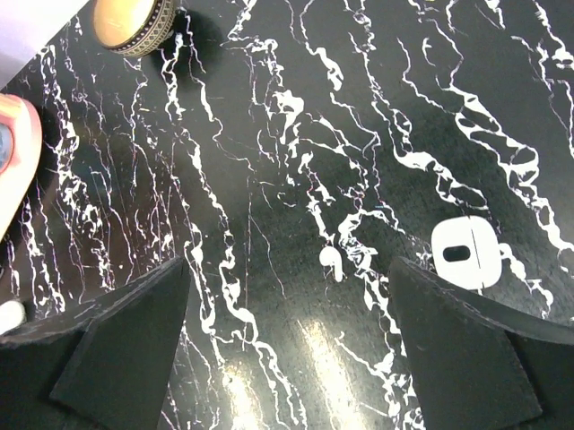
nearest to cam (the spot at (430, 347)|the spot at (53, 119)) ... The spot at (430, 347)
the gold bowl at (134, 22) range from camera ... 0.390 meters
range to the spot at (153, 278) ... 0.117 meters
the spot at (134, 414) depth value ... 0.098 meters
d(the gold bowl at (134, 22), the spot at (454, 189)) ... 0.380 meters
